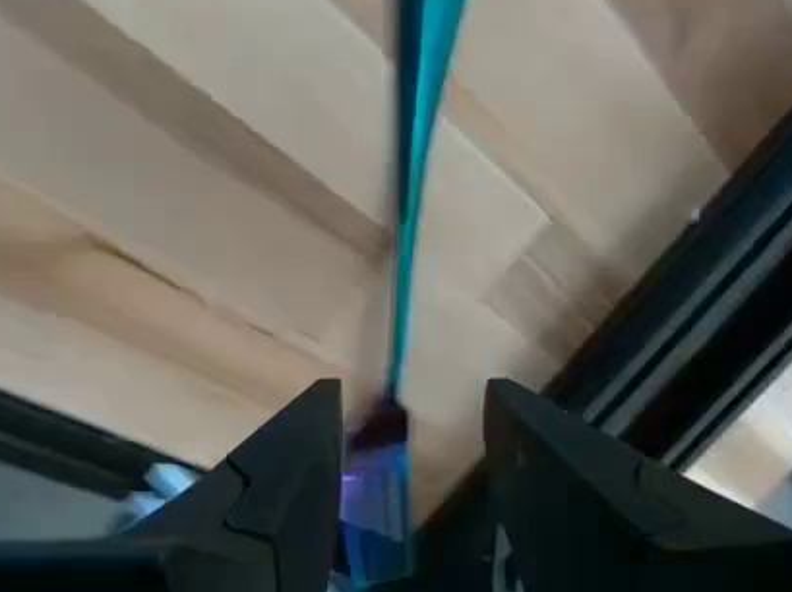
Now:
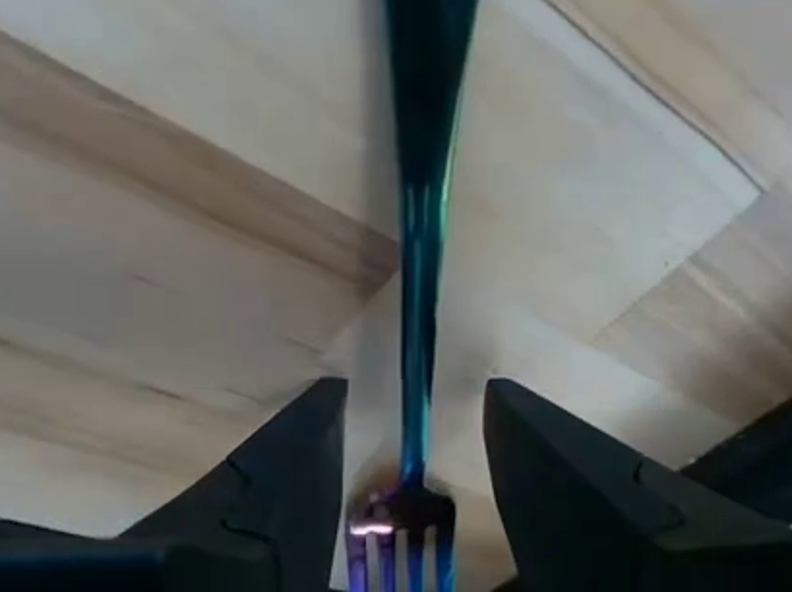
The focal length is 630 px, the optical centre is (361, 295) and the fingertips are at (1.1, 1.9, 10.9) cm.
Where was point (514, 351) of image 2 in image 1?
[444, 305]
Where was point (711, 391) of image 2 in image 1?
[543, 337]
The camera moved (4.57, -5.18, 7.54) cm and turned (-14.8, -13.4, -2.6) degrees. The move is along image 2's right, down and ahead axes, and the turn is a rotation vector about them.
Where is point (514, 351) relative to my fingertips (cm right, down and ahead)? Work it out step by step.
In image 1: (444, 305)
Lens distortion: small
Without the rotation = (444, 305) rotated by (14.8, 13.4, 2.6) degrees = (611, 142)
Disparity in y = 142 - 351 = -209 px
Pixels from centre = 142 - 295 = -153 px
Depth = (focal length * move down - pixels from centre * move ahead) / disparity = (630 * (-5.18) - (-153) * 7.54) / (-209) = (-3263.4 - (-1153.62)) / (-209) = -2109.78 / (-209) = 10.1 cm
Right of the camera = (x - centre x) * depth / focal length = (514 - 361) * 10.1 / 630 = 2.5 cm
Down from the camera = (y - centre y) * depth / focal length = (351 - 295) * 10.1 / 630 = 0.9 cm
Offset = (right, down, depth) - fingertips = (2.5, 0.9, 10.1) - (1.1, 1.9, 10.9) = (1.4, -1.0, -0.8) cm
Between the fingers? maybe
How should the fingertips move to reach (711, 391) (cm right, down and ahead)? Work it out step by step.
In image 1: (543, 337)
Lens distortion: small
Without the rotation = (543, 337) rotated by (14.8, 13.4, 2.6) degrees = (724, 181)
Disparity in y = 181 - 391 = -210 px
Pixels from centre = 181 - 295 = -114 px
Depth = (focal length * move down - pixels from centre * move ahead) / disparity = (630 * (-5.18) - (-114) * 7.54) / (-210) = (-3263.4 - (-859.56)) / (-210) = -2403.84 / (-210) = 11.4 cm
Right of the camera = (x - centre x) * depth / focal length = (711 - 361) * 11.4 / 630 = 6.3 cm
Down from the camera = (y - centre y) * depth / focal length = (391 - 295) * 11.4 / 630 = 1.7 cm
Offset = (right, down, depth) - fingertips = (6.3, 1.7, 11.4) - (1.1, 1.9, 10.9) = (5.2, -0.2, 0.5) cm
Between the fingers? no
